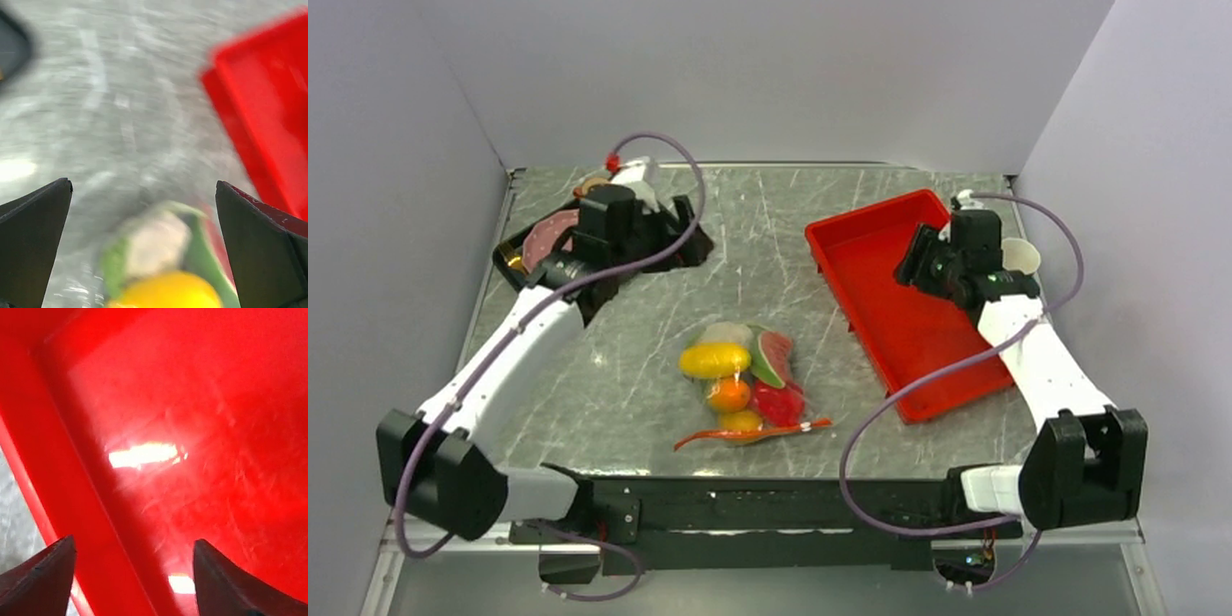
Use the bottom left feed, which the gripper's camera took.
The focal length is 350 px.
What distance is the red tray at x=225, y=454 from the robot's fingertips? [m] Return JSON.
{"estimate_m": 0.158}
